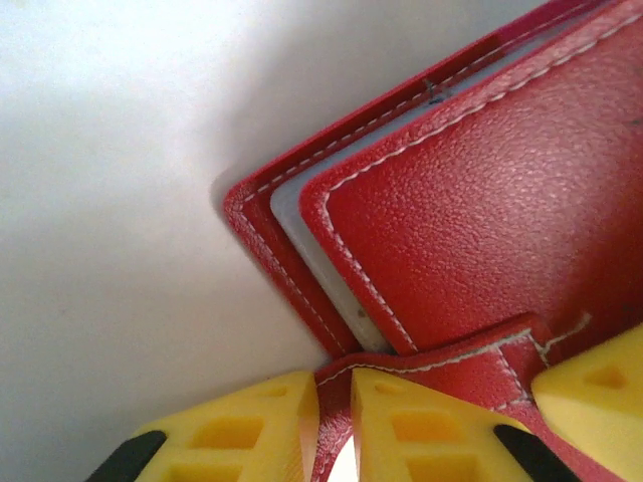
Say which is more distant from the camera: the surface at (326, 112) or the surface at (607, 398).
surface at (326, 112)
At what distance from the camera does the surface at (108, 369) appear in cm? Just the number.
6.9
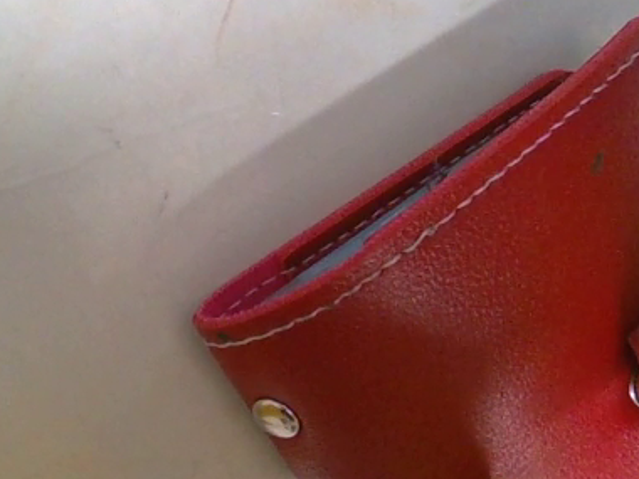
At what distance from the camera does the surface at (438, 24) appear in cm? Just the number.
9.5
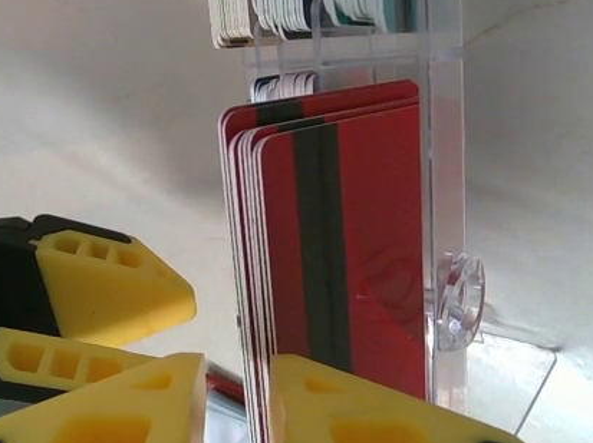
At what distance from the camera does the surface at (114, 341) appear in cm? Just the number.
22.1
